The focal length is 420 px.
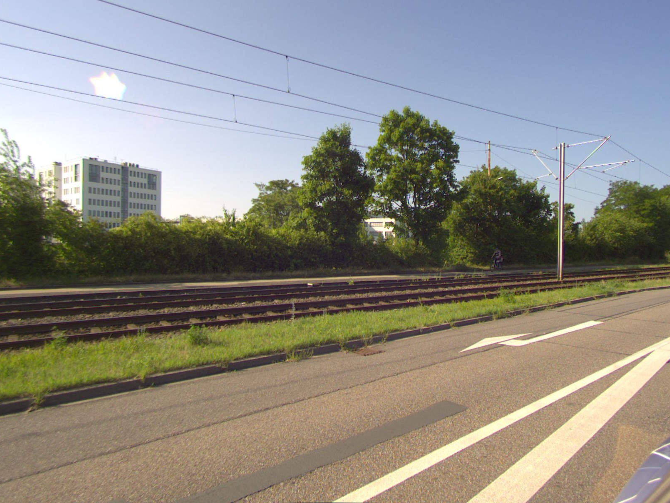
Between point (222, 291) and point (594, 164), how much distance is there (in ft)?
64.7

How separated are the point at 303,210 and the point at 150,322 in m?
19.2

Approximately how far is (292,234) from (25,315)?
53.5ft

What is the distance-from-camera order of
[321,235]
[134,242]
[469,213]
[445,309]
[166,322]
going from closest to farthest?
[166,322] < [445,309] < [134,242] < [321,235] < [469,213]

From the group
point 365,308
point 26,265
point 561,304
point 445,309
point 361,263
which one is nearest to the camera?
point 445,309

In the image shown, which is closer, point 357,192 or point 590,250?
point 357,192

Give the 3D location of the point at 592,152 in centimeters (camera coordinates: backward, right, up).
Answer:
(-2180, 1348, 498)

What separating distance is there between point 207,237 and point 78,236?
18.6 feet

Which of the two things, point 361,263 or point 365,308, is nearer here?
point 365,308

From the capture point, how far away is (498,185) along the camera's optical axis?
34906 mm

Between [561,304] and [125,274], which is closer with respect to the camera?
[561,304]

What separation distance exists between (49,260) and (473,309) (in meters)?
17.1

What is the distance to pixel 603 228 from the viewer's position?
176ft

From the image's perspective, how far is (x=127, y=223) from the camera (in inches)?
767

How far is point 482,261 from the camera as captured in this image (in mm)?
36047

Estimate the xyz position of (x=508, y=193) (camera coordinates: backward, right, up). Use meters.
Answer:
(-36.56, 15.28, 4.91)

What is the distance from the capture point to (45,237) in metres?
17.7

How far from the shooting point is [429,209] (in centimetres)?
3173

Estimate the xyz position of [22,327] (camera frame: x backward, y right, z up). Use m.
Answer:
(-7.95, -6.00, -1.41)

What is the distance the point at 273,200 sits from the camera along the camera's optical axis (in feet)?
253

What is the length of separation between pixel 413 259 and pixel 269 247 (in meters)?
12.0

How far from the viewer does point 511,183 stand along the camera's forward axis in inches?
1496

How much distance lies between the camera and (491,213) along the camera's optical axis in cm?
3624
